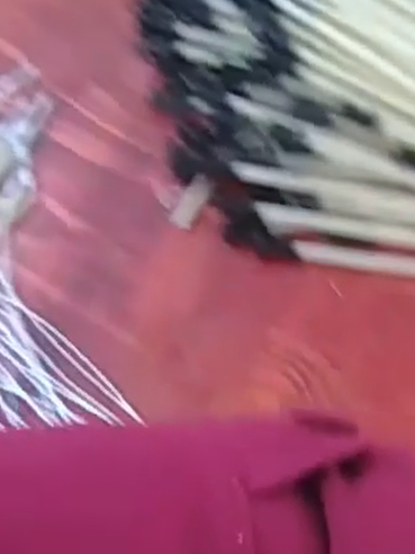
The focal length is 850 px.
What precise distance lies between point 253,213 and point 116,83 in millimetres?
132

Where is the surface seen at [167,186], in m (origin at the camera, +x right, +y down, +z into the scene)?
(-0.022, -0.050, 0.468)

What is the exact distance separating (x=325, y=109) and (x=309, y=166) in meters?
0.030

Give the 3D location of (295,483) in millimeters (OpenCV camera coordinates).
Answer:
(28, 65, 270)

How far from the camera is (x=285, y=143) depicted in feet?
1.450

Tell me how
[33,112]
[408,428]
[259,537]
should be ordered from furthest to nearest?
[33,112], [408,428], [259,537]

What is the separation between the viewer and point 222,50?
458mm

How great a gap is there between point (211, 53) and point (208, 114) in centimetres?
3.5

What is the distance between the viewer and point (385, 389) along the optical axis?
0.416m

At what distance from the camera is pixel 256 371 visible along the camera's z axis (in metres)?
0.426

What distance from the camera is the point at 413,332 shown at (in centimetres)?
42.4

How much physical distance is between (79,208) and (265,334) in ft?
0.408

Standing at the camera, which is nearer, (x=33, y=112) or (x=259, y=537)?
(x=259, y=537)

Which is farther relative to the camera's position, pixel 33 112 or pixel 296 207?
pixel 33 112

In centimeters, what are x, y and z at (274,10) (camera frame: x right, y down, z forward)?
(3.6, -14.2, 44.6)

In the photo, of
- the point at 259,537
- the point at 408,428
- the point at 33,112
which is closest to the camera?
the point at 259,537

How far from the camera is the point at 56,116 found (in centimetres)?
50.2

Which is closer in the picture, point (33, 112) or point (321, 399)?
point (321, 399)

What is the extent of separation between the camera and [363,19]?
44.9 cm

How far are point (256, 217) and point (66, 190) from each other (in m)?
0.109

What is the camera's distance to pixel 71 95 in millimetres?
509

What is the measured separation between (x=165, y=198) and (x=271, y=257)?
0.068 meters

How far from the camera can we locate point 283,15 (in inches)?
17.55
